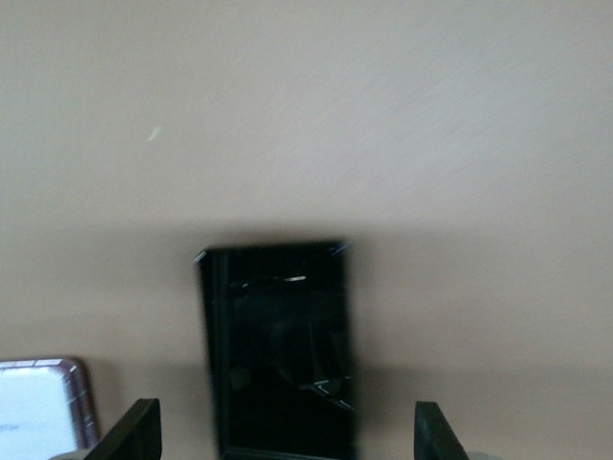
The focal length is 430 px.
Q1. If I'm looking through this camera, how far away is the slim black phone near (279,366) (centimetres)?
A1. Close to 19.6 cm.

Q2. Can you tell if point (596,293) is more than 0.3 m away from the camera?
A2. Nope

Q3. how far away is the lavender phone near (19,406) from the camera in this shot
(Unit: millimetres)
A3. 215 mm.

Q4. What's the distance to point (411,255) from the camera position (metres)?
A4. Roughly 0.201 m from the viewpoint.

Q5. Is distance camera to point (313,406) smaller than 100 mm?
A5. Nope

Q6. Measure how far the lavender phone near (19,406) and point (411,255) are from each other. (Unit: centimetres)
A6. Just about 21.0 cm.

